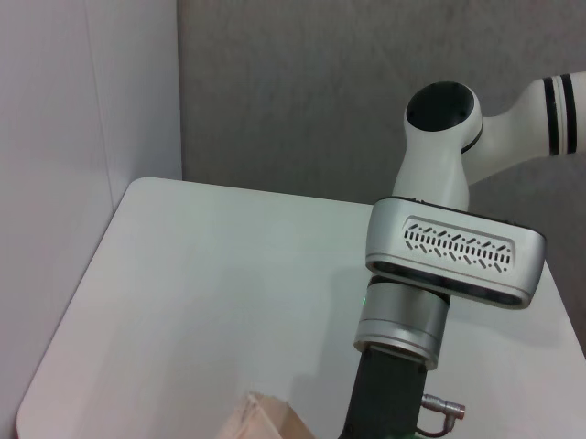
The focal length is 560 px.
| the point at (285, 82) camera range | 99.3 cm |
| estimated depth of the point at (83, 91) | 59.2 cm |
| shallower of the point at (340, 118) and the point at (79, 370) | the point at (79, 370) |
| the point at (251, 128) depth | 106.3 cm |
